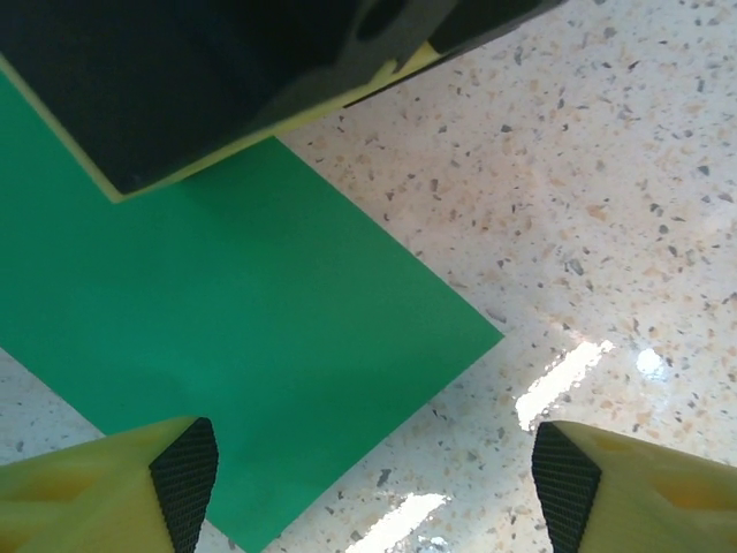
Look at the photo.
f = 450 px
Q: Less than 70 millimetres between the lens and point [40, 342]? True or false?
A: false
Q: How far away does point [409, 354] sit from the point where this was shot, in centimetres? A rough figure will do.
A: 13 centimetres
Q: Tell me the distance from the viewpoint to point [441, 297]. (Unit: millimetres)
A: 126 millimetres
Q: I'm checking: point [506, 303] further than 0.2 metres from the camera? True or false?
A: false
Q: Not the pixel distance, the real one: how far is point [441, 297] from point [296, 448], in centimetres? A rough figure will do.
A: 6 centimetres
